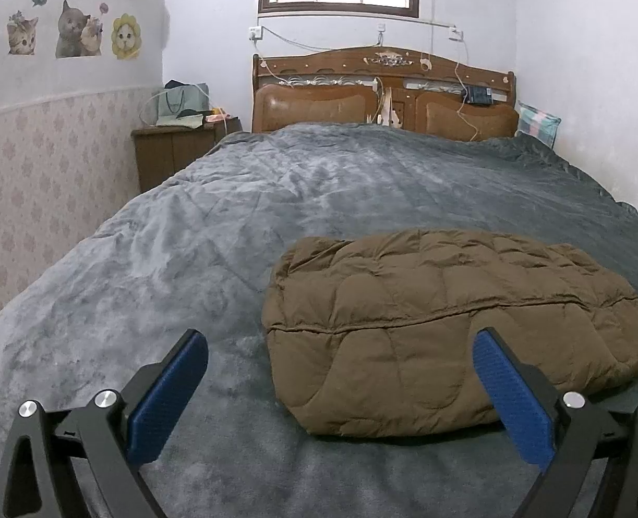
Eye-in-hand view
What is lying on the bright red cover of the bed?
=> The bed cover is grey, not red, and a brown quilted bundle is lying on it.
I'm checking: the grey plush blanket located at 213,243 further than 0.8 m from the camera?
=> No
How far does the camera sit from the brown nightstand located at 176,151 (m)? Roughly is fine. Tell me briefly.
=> The estimated depth of the brown nightstand located at 176,151 from the camera is 1.8 m.
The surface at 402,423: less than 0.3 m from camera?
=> Yes
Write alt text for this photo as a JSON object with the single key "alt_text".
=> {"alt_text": "A bedroom seen from behind a gripper with blue pads, with a brown quilted bundle on a grey-covered bed and a wooden headboard against the wall."}
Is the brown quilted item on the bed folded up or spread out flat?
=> It is folded up into a thick bundle.
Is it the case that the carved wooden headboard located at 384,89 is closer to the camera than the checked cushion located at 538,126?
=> No
